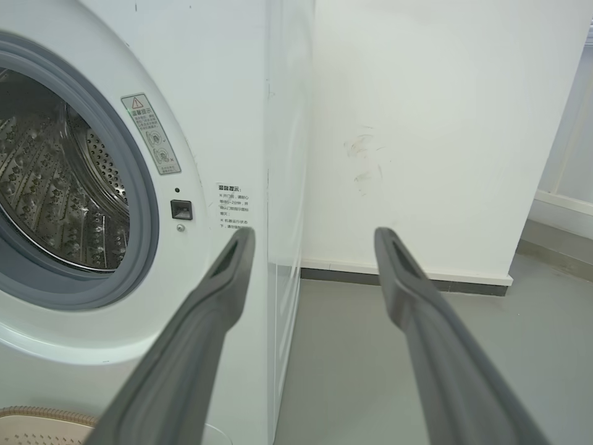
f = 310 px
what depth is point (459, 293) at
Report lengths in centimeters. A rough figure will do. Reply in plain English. Point (459, 293) has a depth from the camera of 102 cm.
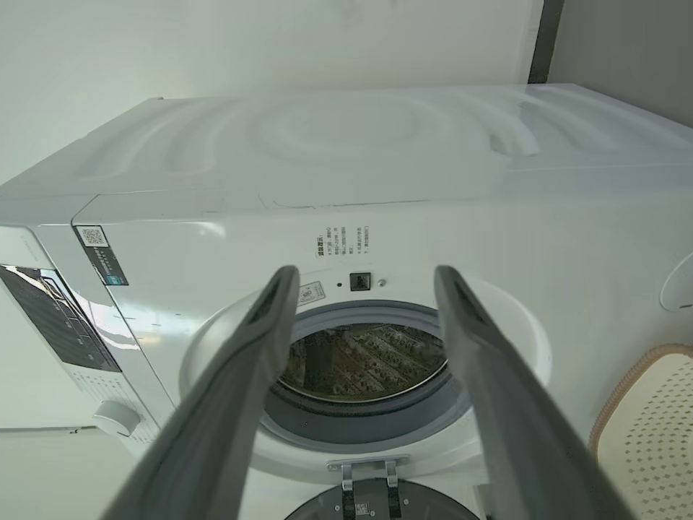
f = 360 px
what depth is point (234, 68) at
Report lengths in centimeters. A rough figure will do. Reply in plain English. Point (234, 68) has a depth from the camera of 81 cm.
